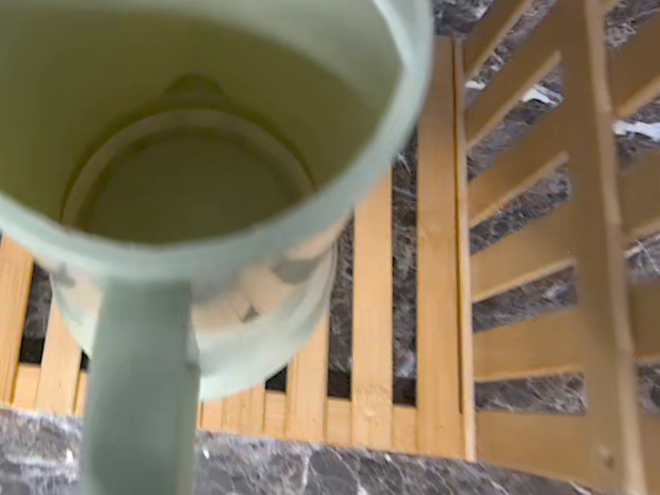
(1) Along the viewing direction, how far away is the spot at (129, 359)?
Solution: That's 11.7cm.
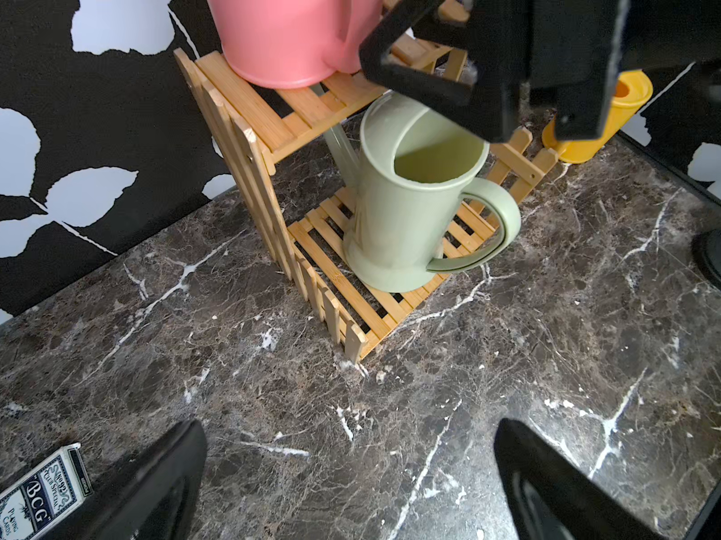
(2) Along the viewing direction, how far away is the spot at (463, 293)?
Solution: That's 45.8cm.
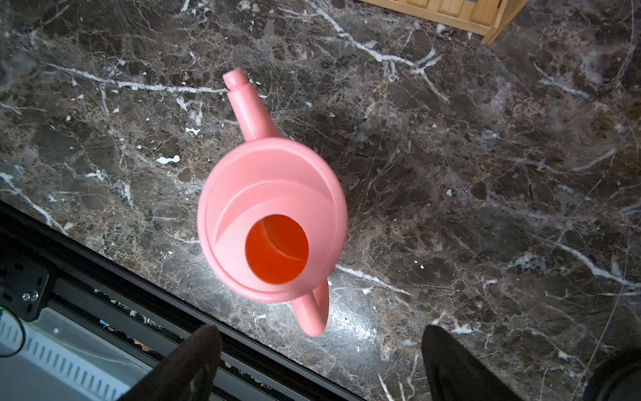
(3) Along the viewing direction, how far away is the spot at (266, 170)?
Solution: That's 13.4cm.
